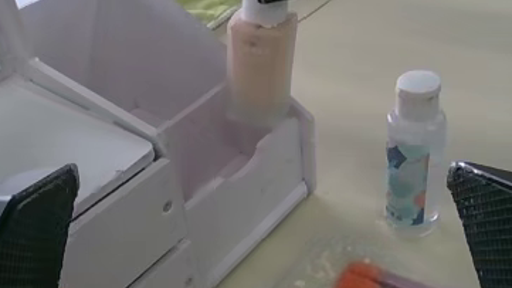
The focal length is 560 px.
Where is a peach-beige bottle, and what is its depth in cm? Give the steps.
Position in the image: (263, 29)
Endpoints: (229, 24), (295, 30)
Apparent size = √((295 − 229)² + (30 − 24)²) = 66 px
True size ≈ 3.8 cm
Distance = focal length × true size / apparent size = 560 × 3.8 / 66 = 32.2 cm
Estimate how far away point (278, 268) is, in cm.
33.0
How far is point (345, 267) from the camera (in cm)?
32.2
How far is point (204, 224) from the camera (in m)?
0.30
